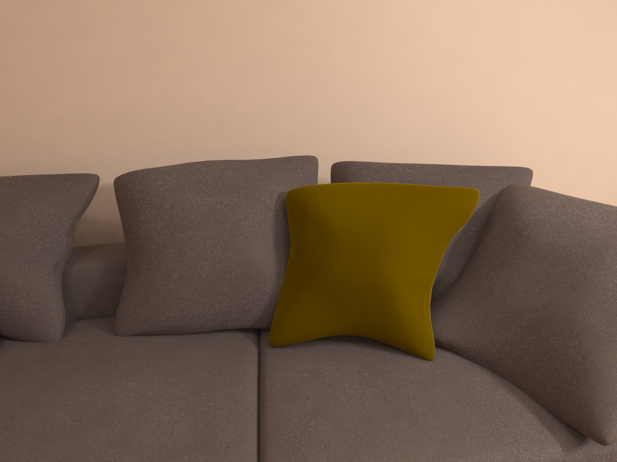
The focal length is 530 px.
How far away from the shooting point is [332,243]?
167 cm

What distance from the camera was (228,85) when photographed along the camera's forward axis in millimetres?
2327

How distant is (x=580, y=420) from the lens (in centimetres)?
127

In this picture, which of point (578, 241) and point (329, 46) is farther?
point (329, 46)

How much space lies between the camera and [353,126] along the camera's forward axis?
2.43 metres

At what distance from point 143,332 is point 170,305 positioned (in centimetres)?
15

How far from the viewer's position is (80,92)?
7.50 ft

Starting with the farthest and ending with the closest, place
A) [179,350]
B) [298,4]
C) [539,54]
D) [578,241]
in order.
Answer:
[539,54] → [298,4] → [179,350] → [578,241]

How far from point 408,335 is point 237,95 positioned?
4.35ft

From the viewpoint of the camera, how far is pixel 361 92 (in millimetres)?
2386

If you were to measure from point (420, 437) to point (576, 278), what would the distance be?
586 mm

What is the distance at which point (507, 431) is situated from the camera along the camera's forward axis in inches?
52.2

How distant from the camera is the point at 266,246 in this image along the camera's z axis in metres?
1.84

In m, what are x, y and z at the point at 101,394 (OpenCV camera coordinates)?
(-0.59, 0.47, 1.53)

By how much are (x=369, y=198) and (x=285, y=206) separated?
1.10 ft

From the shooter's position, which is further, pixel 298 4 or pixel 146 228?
pixel 298 4

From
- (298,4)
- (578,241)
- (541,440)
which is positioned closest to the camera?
(541,440)

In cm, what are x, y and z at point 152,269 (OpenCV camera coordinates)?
(-54, 13, 186)

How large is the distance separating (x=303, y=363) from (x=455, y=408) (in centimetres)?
48

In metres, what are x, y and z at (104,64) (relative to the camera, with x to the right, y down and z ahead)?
(-0.86, -0.70, 2.26)

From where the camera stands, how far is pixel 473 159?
8.29 ft

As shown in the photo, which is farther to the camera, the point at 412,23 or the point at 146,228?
the point at 412,23

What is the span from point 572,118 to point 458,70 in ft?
1.99
